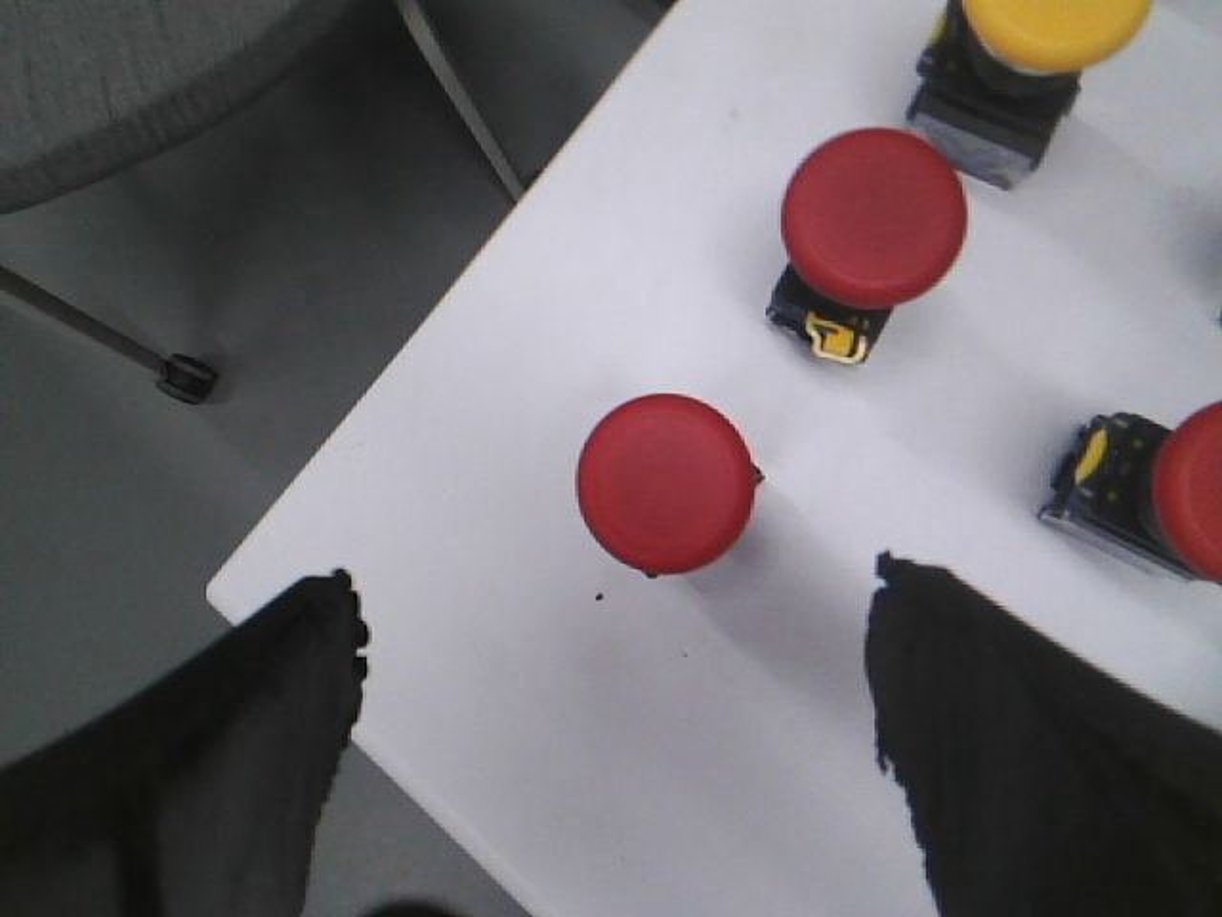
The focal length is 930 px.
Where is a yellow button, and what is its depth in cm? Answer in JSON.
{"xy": [1051, 37], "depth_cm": 19.5}
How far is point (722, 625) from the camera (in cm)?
26.6
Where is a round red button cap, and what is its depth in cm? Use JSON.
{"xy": [875, 205], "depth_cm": 19.7}
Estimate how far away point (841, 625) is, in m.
0.26
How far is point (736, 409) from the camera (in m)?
0.27
